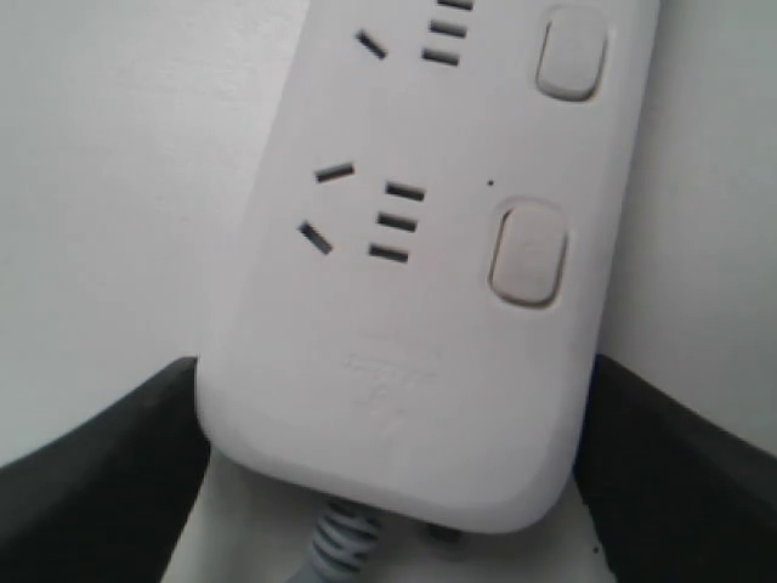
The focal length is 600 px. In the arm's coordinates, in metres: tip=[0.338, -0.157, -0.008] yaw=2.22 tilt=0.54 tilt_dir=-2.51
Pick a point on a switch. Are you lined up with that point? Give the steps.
Switch: at (576, 41)
Where the gripper would land: (394, 423)
Gap right in the image ≈ 0.037 m
Gap up in the image ≈ 0.076 m
Image right, in the arm's axes = (cos(yaw), sin(yaw)) = (cos(2.22), sin(2.22)) = (-0.605, 0.797)
Image up, in the arm's axes = (-sin(yaw), cos(yaw)) = (-0.797, -0.605)
Move = gap right × image right + gap up × image up = 0.037 × (-0.605, 0.797) + 0.076 × (-0.797, -0.605) = (-0.083, -0.016) m
Goal = tip + move = (0.338, -0.157) + (-0.083, -0.016) = (0.255, -0.173) m
Distance to move = √((-0.083)² + (-0.016)²) = 0.085 m
Lined up (within 0.02 m)? 0.085 ≥ 0.02, so no
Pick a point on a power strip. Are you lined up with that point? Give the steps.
Power strip: at (401, 357)
Where the gripper would land: (394, 423)
Gap right in the image ≈ 0.001 m
Gap up in the image ≈ 0.013 m
Image right, in the arm's axes = (cos(yaw), sin(yaw)) = (cos(2.22), sin(2.22)) = (-0.605, 0.797)
Image up, in the arm's axes = (-sin(yaw), cos(yaw)) = (-0.797, -0.605)
Move = gap right × image right + gap up × image up = 0.001 × (-0.605, 0.797) + 0.013 × (-0.797, -0.605) = (-0.011, -0.007) m
Goal = tip + move = (0.338, -0.157) + (-0.011, -0.007) = (0.327, -0.164) m
Distance to move = √((-0.011)² + (-0.007)²) = 0.013 m
Lined up (within 0.02 m)? 0.013 < 0.02, so yes
